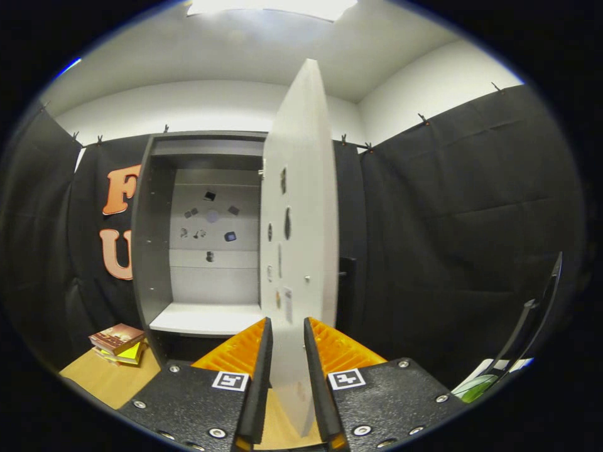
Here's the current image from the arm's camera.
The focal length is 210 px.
Operator: Give me the range from the camera to the surface at (453,229). Report lengths in centimetres.
Robot: approximately 78.3 cm
Operator: I want the one farther from the camera, the surface at (255,276) or the surface at (374,245).
Robot: the surface at (374,245)
Operator: Quick one: depth of the surface at (176,102), in centimetres?
Robot: approximately 108.4 cm
Operator: Please determine whether the surface at (367,222) is closer to the camera than the surface at (389,306). Answer yes or no.
Robot: no
Operator: Roughly how far is the surface at (374,245) from the surface at (367,222) in the actual scene, in centimetres?
Robot: approximately 16.8 cm
